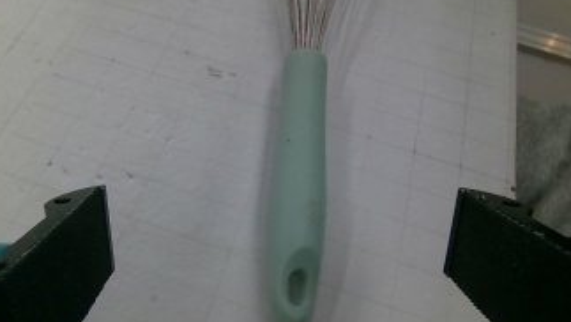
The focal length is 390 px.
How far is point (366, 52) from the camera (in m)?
0.221
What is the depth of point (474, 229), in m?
0.090
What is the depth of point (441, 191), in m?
0.185
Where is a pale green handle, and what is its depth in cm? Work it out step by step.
Position in the image: (296, 216)
Edge pixels: (271, 190), (324, 194)
Span in pixels = √((324 - 271)² + (194 - 190)²) = 53 px
Real span ≈ 2.2 cm
Depth = focal length × real span / span in pixels = 390 × 2.2 / 53 = 16.2 cm
